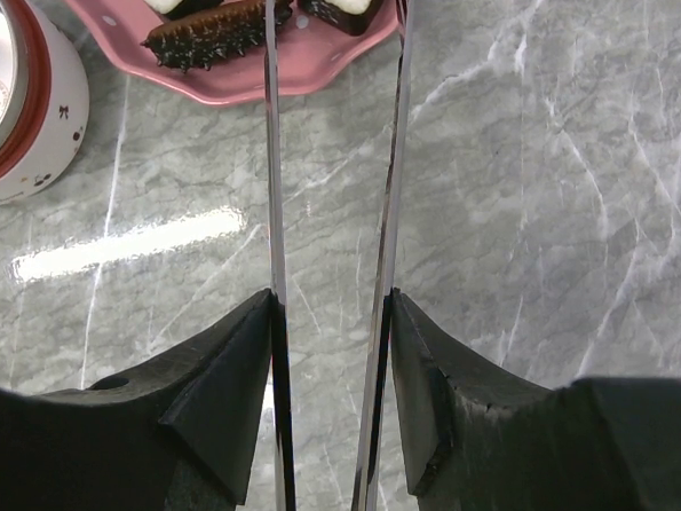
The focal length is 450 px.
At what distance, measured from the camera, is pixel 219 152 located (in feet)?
0.817

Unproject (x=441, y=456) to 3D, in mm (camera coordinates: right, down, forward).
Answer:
(15, 30, 67)

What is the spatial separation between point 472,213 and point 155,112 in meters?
0.185

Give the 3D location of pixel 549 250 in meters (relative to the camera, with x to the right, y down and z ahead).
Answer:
(0.117, -0.003, 0.248)

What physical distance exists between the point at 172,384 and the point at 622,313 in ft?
0.836

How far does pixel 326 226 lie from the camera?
0.249 metres

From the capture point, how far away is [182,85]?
0.224 meters

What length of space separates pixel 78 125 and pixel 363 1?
159 mm

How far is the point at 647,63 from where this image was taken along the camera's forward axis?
0.246 meters

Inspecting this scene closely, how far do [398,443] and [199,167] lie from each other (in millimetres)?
189

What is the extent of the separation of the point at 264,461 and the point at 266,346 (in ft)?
0.486

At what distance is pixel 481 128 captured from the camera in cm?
24.7

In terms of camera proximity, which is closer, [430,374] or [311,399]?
[430,374]

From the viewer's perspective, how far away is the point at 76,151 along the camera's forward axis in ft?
0.793

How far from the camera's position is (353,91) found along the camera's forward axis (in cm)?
24.8

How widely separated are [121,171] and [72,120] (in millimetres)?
34

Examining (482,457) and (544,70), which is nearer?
(482,457)

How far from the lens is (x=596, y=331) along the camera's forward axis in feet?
0.817

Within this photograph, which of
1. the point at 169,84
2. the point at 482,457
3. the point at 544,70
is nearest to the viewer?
the point at 482,457

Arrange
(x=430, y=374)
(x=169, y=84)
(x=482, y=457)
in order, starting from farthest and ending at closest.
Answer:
1. (x=169, y=84)
2. (x=430, y=374)
3. (x=482, y=457)

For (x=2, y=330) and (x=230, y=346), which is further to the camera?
(x=2, y=330)

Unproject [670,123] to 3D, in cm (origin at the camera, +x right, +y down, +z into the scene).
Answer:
(18.5, -7.4, 24.6)

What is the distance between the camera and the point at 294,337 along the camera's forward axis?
25.1 cm
